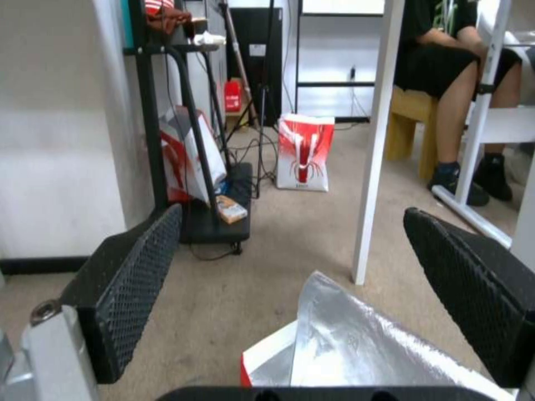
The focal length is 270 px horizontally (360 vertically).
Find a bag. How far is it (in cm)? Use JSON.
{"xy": [305, 137], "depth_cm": 148.5}
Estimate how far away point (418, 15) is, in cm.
154.1
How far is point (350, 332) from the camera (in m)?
0.46
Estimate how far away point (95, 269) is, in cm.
7.6
